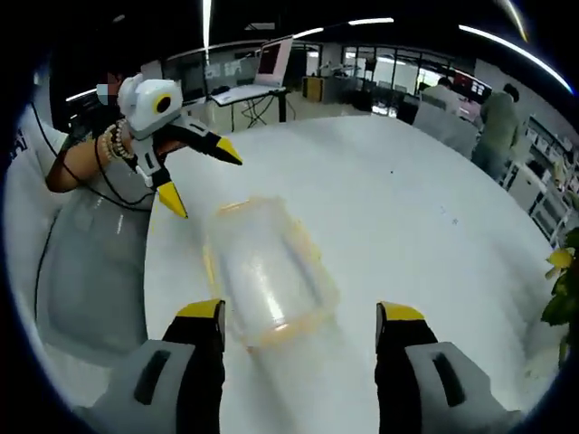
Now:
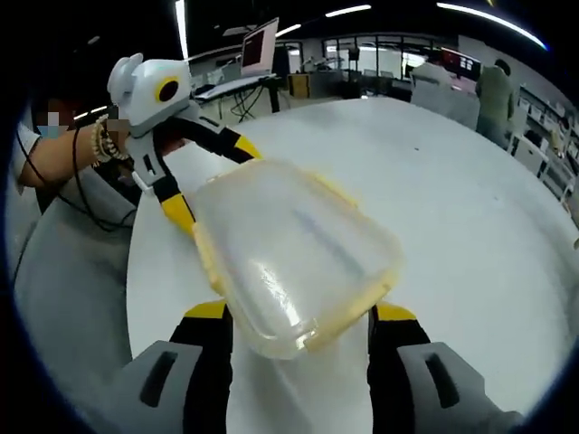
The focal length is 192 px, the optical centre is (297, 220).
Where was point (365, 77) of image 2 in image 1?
[379, 88]
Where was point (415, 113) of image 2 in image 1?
[409, 136]
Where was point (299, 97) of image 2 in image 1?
[312, 99]
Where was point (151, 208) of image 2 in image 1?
hidden
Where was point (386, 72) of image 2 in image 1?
[400, 86]
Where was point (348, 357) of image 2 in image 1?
[291, 310]
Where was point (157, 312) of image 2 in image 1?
[170, 270]
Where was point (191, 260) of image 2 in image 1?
[200, 237]
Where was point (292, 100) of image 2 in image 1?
[303, 104]
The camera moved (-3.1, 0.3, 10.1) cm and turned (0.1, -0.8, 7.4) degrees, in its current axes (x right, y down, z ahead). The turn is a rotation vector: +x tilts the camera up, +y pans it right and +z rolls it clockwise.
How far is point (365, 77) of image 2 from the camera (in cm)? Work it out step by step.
Match in image 1: (379, 88)
Lens distortion: too large to triangulate
Depth by eye: about 361.5 cm
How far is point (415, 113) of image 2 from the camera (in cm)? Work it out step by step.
Match in image 1: (409, 136)
Lens distortion: too large to triangulate
Depth by eye: about 60.1 cm
